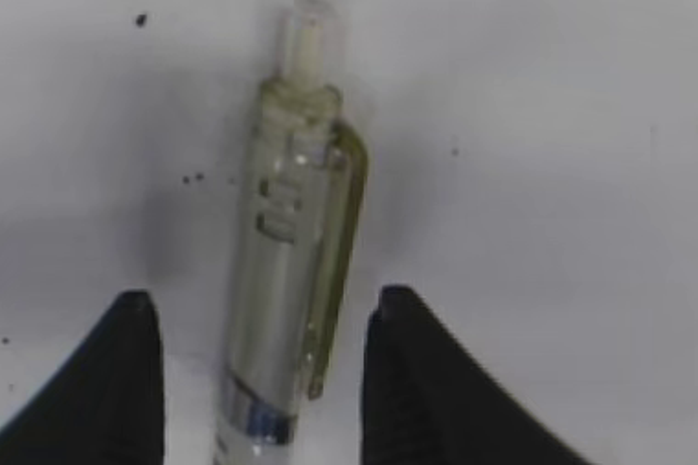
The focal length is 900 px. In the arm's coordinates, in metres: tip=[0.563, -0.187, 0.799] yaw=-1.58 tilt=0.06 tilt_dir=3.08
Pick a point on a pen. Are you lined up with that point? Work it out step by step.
Pen: at (287, 219)
Going straight down, the gripper lands at: (258, 306)
Error right in the picture ≈ 0.004 m
Error up in the picture ≈ 0.014 m
Picture right, in the arm's axes = (cos(yaw), sin(yaw)) = (cos(-1.58), sin(-1.58)) = (-0.009, -1.000)
Picture up, in the arm's axes = (-sin(yaw), cos(yaw)) = (1.000, -0.009)
Move = error right * picture right + error up * picture up = 0.004 * (-0.009, -1.000) + 0.014 * (1.000, -0.009) = (0.014, -0.004) m
New position = tip + move = (0.563, -0.187) + (0.014, -0.004) = (0.577, -0.191) m
Distance to move = sqrt(0.014^2 + (-0.004)^2) = 0.015 m
Lined up (within 0.02 m)? 0.015 < 0.02, so yes
